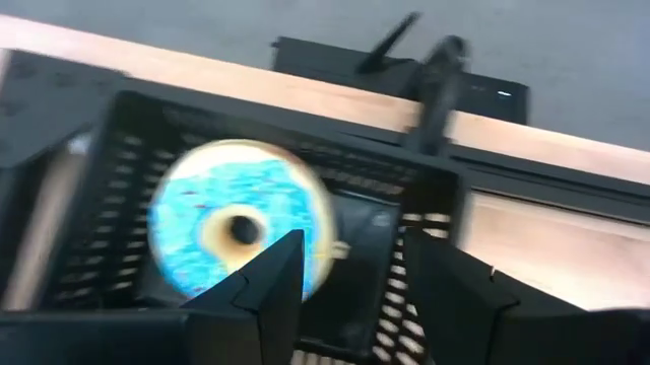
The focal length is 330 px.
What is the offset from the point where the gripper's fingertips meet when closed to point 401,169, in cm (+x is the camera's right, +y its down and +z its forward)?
(2.2, -2.6, 3.4)

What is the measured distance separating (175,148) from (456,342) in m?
0.16

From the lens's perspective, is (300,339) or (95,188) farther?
(300,339)

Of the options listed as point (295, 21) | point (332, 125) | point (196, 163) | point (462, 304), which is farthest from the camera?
point (295, 21)

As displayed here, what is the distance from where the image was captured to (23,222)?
0.564 ft

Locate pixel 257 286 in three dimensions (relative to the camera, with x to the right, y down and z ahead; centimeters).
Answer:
(-1.4, 2.0, 6.6)

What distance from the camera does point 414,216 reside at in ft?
0.54

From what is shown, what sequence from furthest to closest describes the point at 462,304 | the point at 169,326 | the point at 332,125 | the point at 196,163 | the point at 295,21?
the point at 295,21, the point at 332,125, the point at 196,163, the point at 462,304, the point at 169,326

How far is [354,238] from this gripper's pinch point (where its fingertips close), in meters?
0.07

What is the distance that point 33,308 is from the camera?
12.2 cm

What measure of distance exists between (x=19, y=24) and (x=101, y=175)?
132 mm

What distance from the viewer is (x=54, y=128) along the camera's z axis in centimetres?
15.9

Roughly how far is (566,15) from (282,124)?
3.519 ft

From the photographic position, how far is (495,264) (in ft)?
0.60

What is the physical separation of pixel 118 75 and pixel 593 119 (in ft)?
3.42

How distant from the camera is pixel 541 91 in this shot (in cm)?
84.0

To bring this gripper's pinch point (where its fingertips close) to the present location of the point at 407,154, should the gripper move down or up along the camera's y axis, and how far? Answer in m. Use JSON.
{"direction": "up", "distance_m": 0.032}

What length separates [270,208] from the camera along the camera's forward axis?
13.6 centimetres

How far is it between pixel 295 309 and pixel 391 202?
10.5 centimetres

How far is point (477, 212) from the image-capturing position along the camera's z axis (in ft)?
0.61

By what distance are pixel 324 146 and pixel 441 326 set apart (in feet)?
0.28

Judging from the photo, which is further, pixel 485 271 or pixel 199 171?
pixel 199 171

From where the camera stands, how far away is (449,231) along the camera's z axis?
0.13m

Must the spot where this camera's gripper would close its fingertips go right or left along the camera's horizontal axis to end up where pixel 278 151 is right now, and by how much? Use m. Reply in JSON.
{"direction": "left", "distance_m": 0.030}

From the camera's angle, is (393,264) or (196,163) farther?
(393,264)

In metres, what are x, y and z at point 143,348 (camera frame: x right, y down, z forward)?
(-0.020, 0.018, 0.035)

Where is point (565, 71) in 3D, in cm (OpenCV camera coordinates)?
(62.1, -29.9, 84.8)
